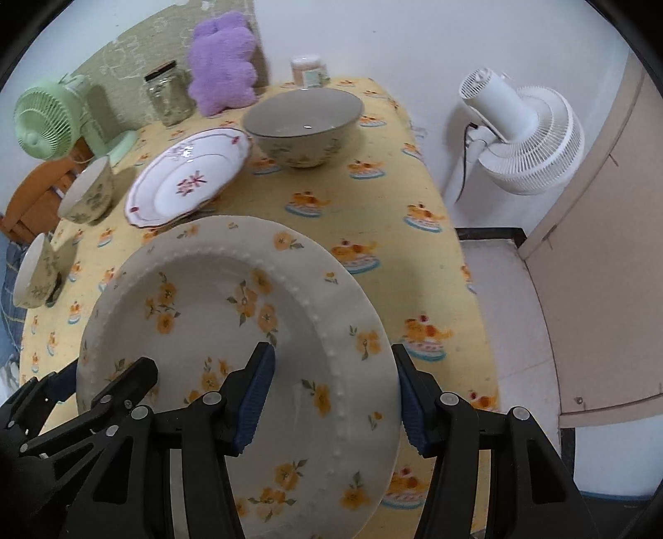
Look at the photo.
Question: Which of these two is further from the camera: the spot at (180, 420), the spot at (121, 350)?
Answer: spot at (121, 350)

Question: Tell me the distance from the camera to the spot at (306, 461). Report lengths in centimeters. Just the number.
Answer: 9.5

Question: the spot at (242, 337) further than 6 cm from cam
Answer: yep

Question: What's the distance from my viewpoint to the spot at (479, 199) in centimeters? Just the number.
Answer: 82.3

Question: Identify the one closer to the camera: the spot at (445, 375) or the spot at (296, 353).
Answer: spot at (296, 353)

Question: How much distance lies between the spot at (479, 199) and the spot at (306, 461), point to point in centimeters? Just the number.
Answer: 102.1

